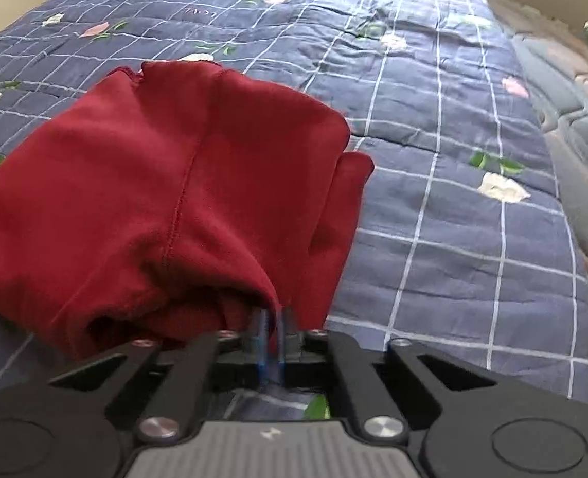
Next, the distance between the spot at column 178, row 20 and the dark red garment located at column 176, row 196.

about 430 millimetres

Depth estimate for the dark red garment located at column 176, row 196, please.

about 211 millimetres

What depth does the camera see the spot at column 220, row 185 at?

about 221 millimetres

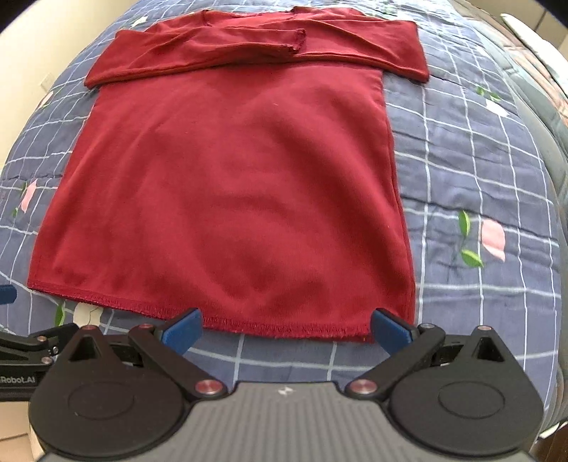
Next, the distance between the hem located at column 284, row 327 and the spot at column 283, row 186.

about 115 millimetres

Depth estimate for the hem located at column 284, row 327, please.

about 181 millimetres

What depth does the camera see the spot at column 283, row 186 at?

about 220 millimetres

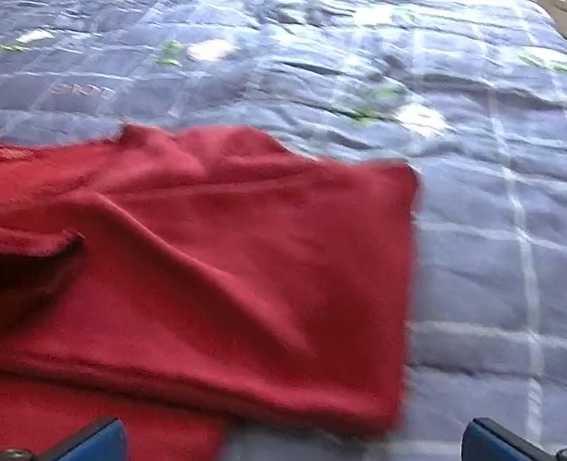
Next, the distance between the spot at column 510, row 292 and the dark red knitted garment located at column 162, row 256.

about 180 millimetres

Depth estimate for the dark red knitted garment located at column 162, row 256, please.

about 252 millimetres

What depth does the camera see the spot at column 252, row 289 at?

about 237 millimetres

